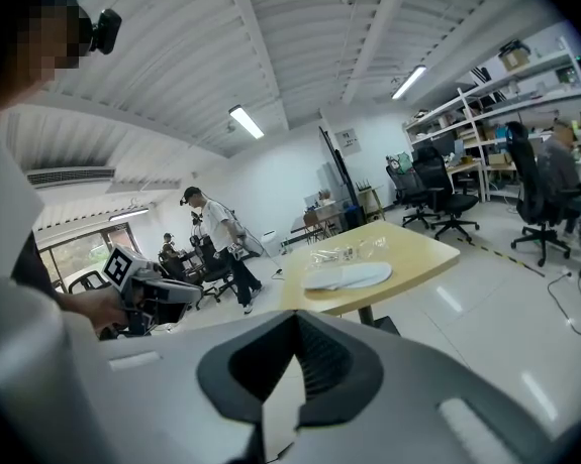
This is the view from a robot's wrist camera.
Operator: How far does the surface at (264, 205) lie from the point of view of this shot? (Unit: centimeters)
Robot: 381.8 cm from the camera.
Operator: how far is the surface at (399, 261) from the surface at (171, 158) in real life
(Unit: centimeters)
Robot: It comes to 405.3 cm.
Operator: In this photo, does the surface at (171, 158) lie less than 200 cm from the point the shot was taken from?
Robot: No.
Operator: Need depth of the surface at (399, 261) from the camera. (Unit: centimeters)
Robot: Maybe 43.2 cm.
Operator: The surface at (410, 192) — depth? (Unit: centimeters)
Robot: Somewhere near 201.7 cm.
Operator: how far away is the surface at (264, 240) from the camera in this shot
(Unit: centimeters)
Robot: I'd estimate 363.2 cm.
